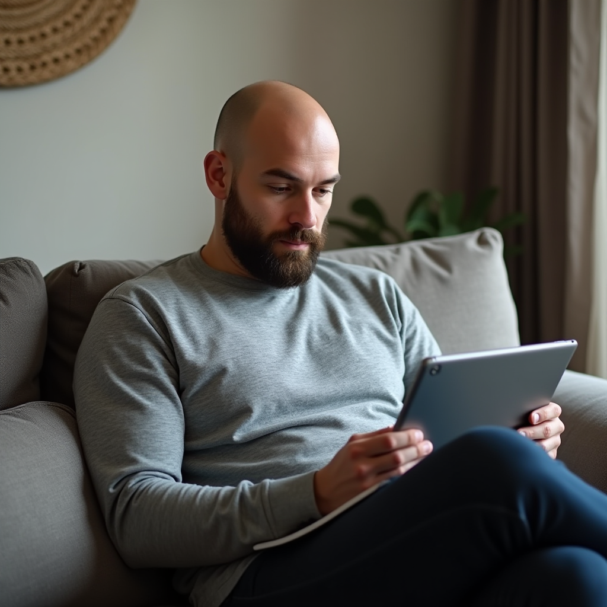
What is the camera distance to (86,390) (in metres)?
1.16

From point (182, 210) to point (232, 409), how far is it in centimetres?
117

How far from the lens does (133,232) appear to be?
2.19 metres

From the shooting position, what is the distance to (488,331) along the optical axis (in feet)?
5.59

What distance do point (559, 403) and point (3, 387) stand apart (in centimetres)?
102

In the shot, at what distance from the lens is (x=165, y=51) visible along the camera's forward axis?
7.12ft

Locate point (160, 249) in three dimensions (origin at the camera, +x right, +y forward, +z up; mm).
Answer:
(-426, 2242, 161)

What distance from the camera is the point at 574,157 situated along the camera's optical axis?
226 centimetres

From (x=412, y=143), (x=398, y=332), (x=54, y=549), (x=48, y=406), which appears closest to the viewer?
(x=54, y=549)

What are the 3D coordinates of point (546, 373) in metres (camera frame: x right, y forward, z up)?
(0.35, 1.09, -0.10)

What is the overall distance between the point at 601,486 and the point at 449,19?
6.33ft

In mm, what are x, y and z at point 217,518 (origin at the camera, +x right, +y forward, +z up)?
(-117, 1021, -292)

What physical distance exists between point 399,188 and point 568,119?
66 centimetres

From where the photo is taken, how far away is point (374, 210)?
2.39m

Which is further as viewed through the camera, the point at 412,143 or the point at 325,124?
the point at 412,143

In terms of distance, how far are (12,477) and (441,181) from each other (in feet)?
6.93

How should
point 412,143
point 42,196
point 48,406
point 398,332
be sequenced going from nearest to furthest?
point 48,406 < point 398,332 < point 42,196 < point 412,143

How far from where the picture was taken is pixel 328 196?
140cm

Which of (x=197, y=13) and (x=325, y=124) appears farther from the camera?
(x=197, y=13)

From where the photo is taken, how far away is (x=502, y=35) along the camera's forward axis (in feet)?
8.24

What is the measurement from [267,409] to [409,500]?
14.1 inches

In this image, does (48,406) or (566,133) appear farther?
(566,133)

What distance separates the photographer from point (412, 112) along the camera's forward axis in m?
2.71
